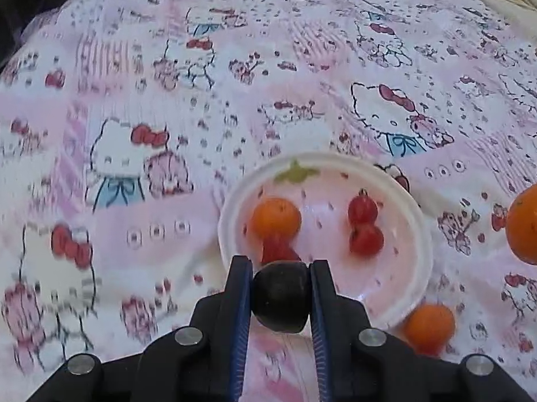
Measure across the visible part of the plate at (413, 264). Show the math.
Real size ≈ 20.2 cm
Edges: (233, 188), (432, 268)
Size in pixels = √((432 - 233)² + (268 - 188)²) = 214 px
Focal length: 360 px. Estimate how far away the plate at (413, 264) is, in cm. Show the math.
Distance from the camera = focal length · real size / size in pixels = 360 · 20.2 / 214 = 34.0 cm
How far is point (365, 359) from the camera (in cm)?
7.2
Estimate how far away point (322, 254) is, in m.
0.327
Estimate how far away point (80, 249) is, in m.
0.270
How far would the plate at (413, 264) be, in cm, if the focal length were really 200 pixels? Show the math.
Distance from the camera = focal length · real size / size in pixels = 200 · 20.2 / 214 = 18.9 cm
